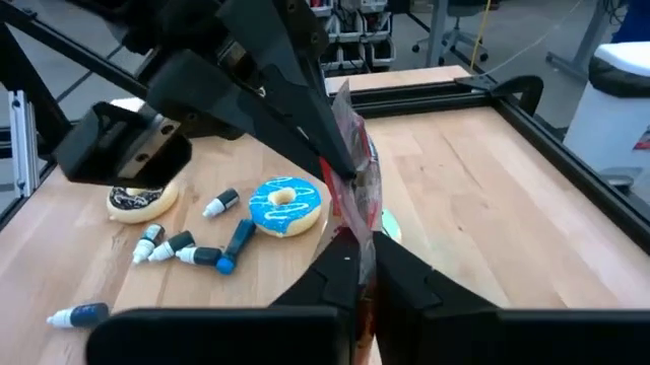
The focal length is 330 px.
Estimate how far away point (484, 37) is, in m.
3.226
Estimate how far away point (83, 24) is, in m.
3.858
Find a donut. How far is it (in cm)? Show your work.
Location: (285, 201)
Edge pixels: (249, 206), (320, 206)
Size in pixels = 320 - 249 = 71 px
Physical size ≈ 8.2 cm
Depth = focal length × physical size / size in pixels = 330 × 8.2 / 71 = 38.1 cm
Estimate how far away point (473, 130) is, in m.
0.520
